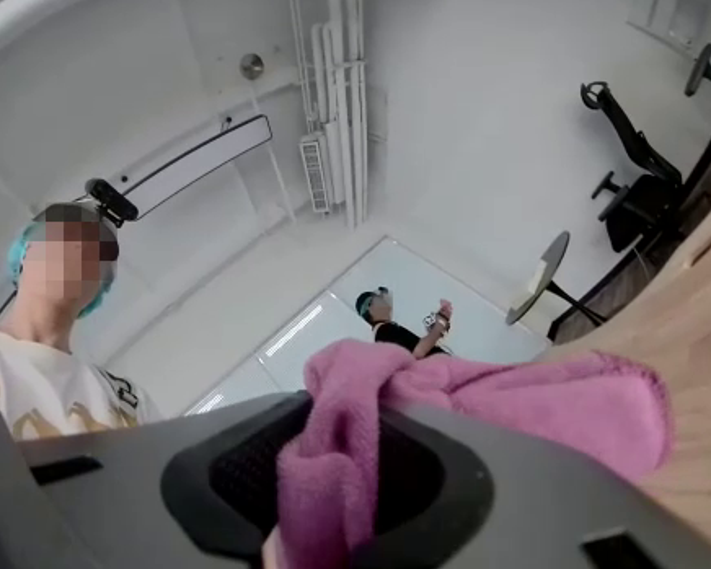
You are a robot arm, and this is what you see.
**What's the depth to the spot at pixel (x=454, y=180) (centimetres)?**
about 216 cm

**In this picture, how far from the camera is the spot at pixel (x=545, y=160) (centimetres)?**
about 147 cm

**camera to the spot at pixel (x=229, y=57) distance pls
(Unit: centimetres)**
about 137 cm

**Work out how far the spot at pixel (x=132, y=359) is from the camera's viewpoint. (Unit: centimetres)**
about 222 cm

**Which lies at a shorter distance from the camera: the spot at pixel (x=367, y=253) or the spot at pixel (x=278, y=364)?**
the spot at pixel (x=278, y=364)

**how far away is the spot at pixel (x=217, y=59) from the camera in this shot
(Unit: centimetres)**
about 132 cm

